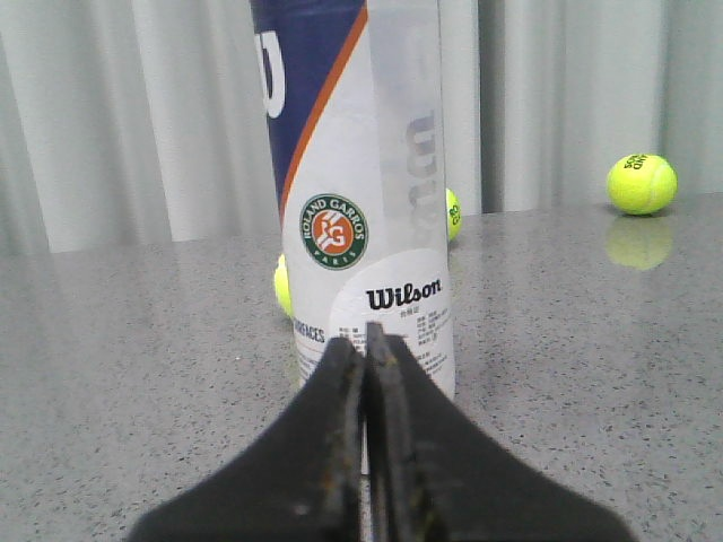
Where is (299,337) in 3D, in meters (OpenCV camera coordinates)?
(-0.027, 0.039, 0.239)

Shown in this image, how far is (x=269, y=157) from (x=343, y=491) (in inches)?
23.50

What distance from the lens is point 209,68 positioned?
0.622 meters

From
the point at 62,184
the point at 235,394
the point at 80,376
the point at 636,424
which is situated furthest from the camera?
the point at 62,184

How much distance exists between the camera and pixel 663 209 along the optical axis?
61.6 centimetres

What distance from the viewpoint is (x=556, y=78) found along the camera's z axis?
65.7cm

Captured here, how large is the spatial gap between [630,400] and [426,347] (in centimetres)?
12.8

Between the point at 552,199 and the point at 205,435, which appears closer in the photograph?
the point at 205,435

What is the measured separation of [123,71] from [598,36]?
53.4 cm

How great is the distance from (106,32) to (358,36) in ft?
1.715

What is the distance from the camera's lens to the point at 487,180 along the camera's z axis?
26.84 inches

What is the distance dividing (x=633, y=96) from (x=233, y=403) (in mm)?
571

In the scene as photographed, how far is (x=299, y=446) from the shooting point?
0.075 m

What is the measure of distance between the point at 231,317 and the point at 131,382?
0.315 ft

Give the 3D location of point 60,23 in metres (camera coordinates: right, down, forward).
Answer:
(-0.319, -0.235, 0.590)

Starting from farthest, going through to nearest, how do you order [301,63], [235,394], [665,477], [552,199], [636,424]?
1. [552,199]
2. [235,394]
3. [636,424]
4. [665,477]
5. [301,63]

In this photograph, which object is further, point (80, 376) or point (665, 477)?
point (80, 376)

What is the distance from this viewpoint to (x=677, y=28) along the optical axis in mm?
648

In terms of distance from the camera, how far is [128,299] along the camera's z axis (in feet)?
1.606

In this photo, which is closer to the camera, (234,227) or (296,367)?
(296,367)

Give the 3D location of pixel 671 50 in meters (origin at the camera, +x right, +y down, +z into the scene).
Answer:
(0.355, -0.225, 0.642)

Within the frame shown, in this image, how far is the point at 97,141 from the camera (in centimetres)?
63.5

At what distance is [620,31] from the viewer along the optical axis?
2.064ft
